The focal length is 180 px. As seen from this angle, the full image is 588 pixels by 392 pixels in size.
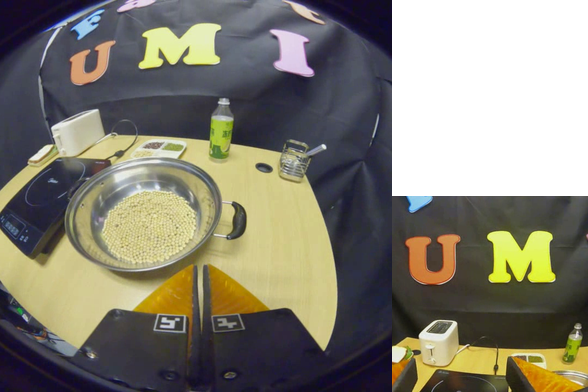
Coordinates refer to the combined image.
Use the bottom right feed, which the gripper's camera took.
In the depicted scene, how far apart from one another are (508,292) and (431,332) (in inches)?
16.89

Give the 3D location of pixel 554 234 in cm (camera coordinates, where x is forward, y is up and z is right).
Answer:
(81.8, 33.7, 33.8)

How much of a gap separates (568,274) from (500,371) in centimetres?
61.1

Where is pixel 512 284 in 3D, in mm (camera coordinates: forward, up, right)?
(870, 54, 115)

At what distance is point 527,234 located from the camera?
832 millimetres

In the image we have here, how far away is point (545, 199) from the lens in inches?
30.83

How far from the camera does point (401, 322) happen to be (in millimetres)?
925

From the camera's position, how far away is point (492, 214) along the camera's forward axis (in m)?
0.825

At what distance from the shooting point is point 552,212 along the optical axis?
79.5 cm

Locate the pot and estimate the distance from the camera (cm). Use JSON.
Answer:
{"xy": [580, 377], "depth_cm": 47.4}

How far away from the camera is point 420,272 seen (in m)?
0.884

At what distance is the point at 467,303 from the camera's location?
0.893m

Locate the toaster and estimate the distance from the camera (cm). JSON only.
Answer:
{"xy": [439, 342], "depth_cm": 61.0}

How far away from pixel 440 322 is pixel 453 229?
545mm

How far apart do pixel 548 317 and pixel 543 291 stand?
159 mm

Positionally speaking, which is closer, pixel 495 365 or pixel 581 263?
pixel 495 365

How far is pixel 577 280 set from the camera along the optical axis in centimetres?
83.7
